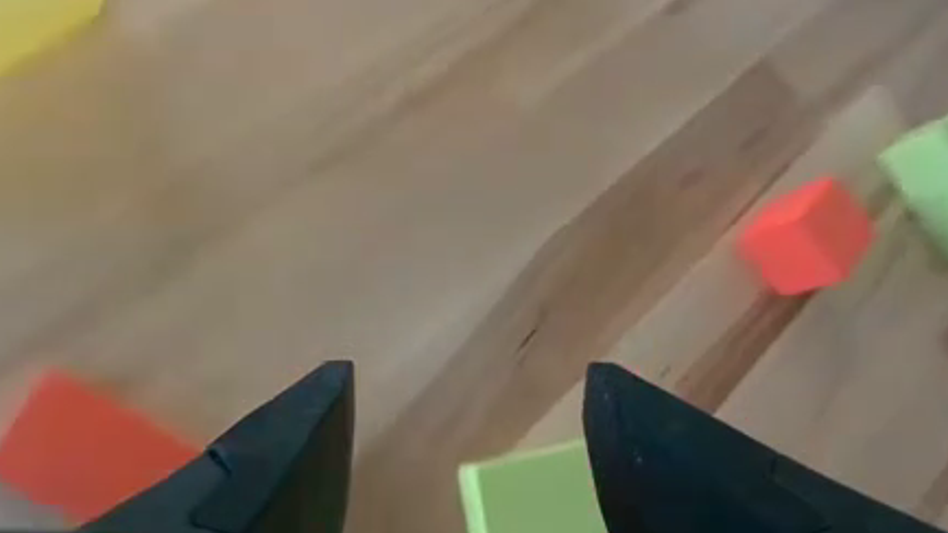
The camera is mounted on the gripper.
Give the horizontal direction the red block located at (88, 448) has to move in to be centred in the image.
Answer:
right
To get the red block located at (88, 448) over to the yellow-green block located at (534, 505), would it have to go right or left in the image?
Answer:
right
